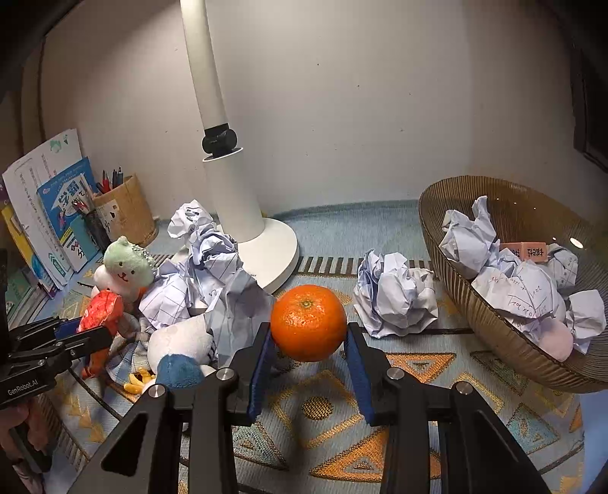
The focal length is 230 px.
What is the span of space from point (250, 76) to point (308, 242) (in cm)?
22.7

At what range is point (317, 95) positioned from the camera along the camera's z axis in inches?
8.54

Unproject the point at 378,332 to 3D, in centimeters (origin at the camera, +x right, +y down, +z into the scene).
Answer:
(5.6, 4.8, 17.4)

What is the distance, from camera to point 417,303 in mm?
154

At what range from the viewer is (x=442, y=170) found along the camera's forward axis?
0.241 m

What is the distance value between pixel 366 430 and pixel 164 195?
17.38 inches

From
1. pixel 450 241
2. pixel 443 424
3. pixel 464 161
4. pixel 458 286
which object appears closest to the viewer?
pixel 443 424

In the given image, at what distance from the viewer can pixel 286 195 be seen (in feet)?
1.029

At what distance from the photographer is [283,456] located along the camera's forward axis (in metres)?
0.113

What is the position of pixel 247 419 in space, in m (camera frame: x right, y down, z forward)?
(-0.019, 0.049, 0.064)

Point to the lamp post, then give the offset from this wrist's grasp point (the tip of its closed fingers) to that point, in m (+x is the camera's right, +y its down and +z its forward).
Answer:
[224,182], offset (-0.090, -0.133, 0.104)

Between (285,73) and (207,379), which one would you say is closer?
(207,379)

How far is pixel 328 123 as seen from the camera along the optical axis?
0.240m

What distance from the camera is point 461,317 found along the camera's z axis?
0.169 m

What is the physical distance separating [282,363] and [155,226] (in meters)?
0.393

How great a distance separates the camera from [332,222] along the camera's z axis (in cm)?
29.8

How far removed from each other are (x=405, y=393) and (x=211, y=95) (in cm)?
28.4

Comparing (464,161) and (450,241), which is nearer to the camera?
(450,241)
